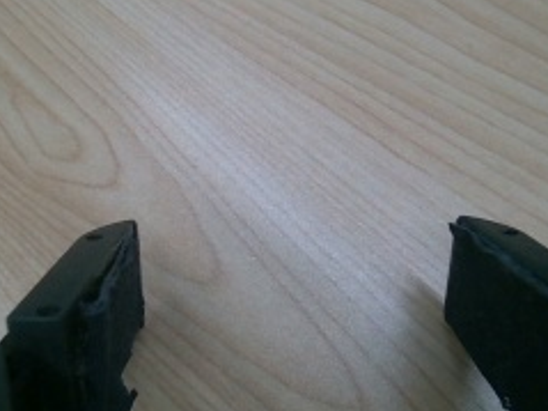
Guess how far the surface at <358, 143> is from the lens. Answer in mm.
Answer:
Roughly 132 mm from the viewpoint.
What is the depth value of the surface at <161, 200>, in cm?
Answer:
Around 12.1 cm.
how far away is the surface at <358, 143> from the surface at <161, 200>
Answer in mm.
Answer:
Best guess: 53 mm.
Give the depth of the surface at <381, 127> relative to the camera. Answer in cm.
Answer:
Approximately 13.5 cm.
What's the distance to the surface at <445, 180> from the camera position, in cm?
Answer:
Estimated at 12.7 cm.
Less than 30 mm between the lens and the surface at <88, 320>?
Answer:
no
